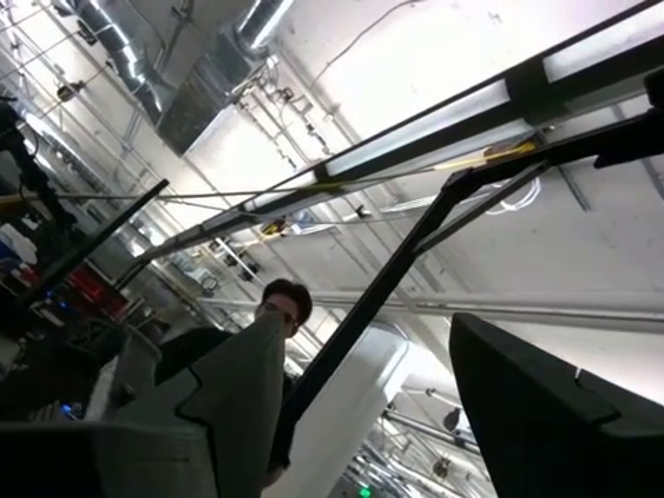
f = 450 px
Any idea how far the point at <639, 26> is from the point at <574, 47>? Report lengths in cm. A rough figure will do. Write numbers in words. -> Five centimetres.
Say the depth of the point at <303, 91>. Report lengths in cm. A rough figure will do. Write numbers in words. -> Sixty-four centimetres.
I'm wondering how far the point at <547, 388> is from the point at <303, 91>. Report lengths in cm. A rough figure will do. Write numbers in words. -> Sixty-two centimetres.
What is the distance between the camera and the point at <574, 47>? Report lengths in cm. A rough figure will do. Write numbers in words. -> Forty-one centimetres.
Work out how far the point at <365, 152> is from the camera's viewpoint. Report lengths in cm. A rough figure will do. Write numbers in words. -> Fifty centimetres.
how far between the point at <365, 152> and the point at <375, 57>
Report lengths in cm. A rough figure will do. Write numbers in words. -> Seventeen centimetres.
